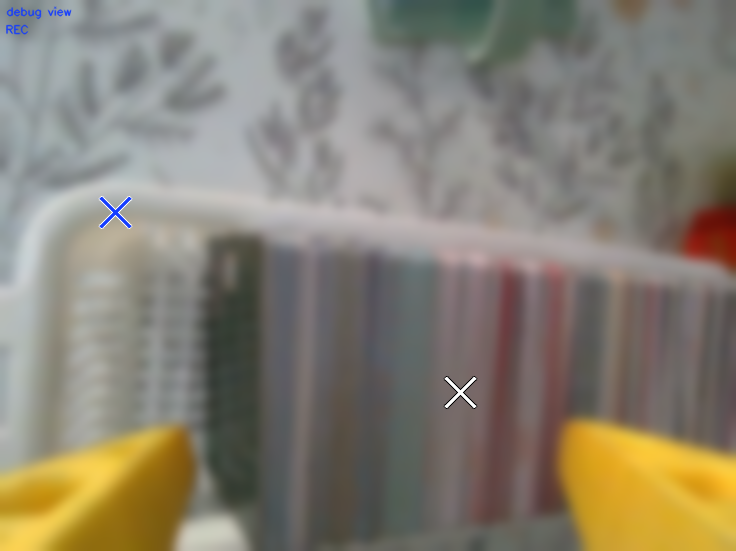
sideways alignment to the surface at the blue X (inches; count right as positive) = -2.6
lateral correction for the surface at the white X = right
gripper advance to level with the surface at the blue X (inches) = 1.6
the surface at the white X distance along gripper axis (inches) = 1.4
